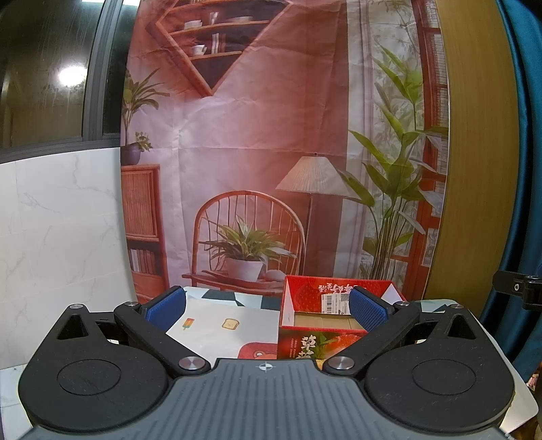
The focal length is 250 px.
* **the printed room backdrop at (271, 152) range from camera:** 78 cm
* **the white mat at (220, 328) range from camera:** 61 cm
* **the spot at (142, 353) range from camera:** 6 cm
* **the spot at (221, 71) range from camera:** 71 cm
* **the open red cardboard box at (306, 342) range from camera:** 45 cm
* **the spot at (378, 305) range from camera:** 10 cm
